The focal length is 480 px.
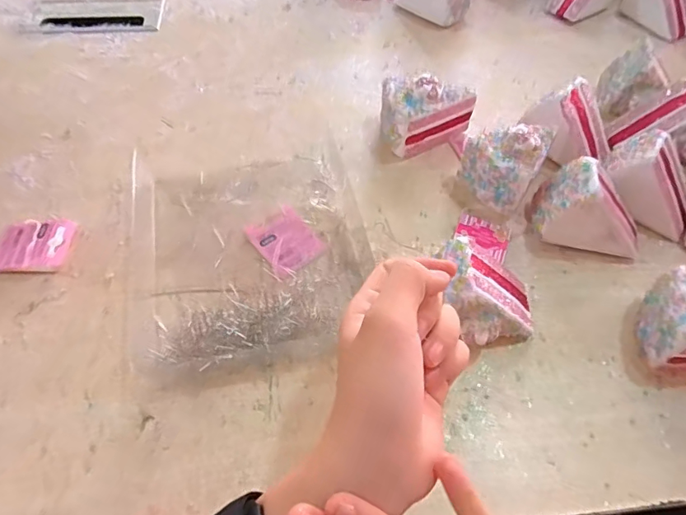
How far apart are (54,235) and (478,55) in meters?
0.49

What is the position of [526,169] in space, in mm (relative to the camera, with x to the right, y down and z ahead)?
(150, -72, 385)

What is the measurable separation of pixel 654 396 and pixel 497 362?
112 millimetres

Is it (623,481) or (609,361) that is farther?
(609,361)

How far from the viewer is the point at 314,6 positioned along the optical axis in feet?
2.05

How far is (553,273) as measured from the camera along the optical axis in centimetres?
39.0

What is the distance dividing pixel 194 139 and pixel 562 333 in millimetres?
369

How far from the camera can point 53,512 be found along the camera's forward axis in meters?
0.29

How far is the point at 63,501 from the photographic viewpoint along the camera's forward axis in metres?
0.29

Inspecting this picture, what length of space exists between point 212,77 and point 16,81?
20.7 centimetres

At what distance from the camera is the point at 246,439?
0.31 m

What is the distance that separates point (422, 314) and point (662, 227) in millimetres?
298

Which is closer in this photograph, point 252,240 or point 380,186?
point 252,240

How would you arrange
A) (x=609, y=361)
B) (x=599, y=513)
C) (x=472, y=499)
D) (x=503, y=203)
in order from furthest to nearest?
(x=503, y=203)
(x=609, y=361)
(x=599, y=513)
(x=472, y=499)

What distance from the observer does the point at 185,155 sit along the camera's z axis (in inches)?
17.76

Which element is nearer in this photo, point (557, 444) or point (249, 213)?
point (557, 444)

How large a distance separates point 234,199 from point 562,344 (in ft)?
0.96

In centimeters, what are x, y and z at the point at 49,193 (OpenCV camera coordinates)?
(-25.6, -5.6, 42.4)

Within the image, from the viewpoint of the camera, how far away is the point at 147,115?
0.49m

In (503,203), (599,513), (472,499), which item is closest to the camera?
(472,499)

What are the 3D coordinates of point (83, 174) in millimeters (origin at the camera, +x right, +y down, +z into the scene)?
(-235, -76, 439)

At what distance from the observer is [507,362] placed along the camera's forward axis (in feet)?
1.13

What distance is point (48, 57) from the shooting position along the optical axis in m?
0.55
